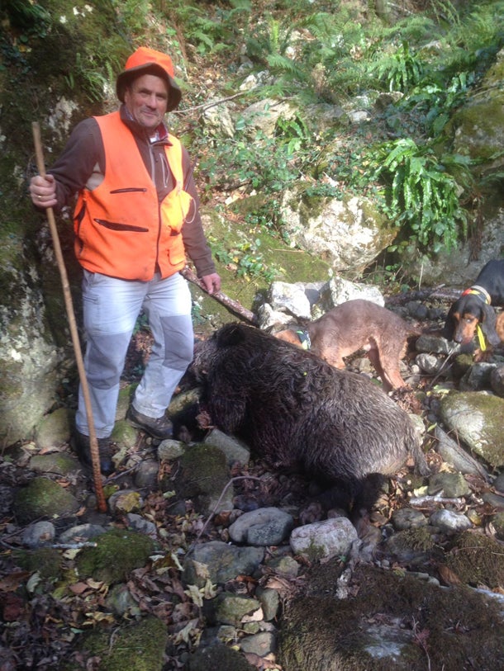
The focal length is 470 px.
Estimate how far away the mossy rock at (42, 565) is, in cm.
300.2
